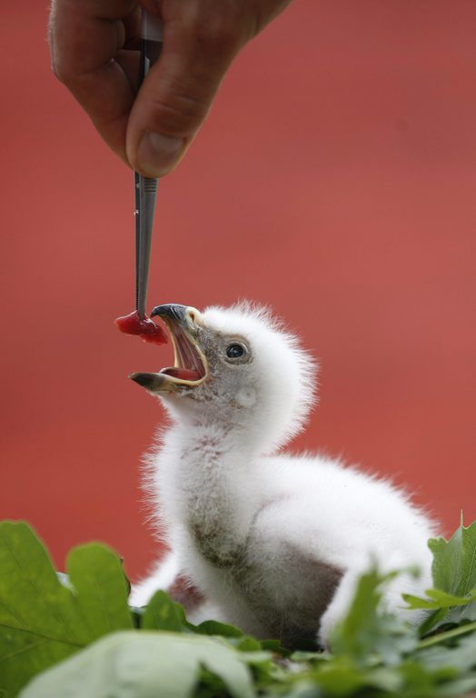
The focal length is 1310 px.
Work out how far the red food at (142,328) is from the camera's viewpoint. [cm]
53 centimeters
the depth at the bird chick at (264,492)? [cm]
51 centimeters
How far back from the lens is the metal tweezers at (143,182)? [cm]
52 centimeters
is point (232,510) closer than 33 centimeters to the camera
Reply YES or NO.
NO
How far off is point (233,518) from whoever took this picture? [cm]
50 centimeters
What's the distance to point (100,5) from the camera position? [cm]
53 centimeters
